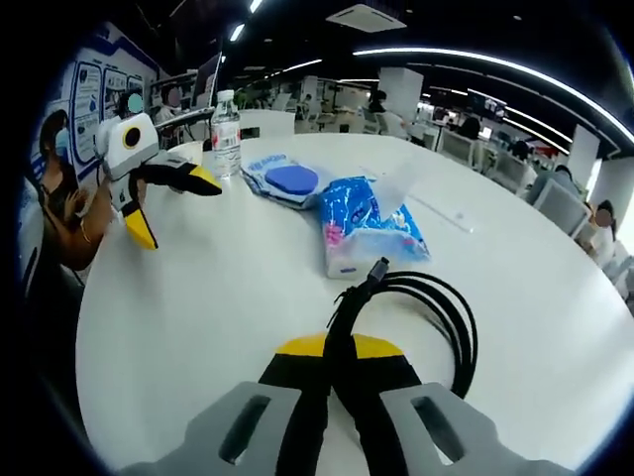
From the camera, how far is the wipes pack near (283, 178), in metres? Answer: approximately 0.345 metres
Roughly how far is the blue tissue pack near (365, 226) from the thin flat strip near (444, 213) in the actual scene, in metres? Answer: approximately 0.238 metres
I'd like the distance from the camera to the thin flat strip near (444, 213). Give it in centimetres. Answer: approximately 34.6 centimetres
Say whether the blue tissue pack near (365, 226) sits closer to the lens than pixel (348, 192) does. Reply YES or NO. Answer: YES
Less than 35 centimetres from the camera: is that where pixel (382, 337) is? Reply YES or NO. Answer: YES
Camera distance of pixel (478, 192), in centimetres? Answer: approximately 49.8 centimetres
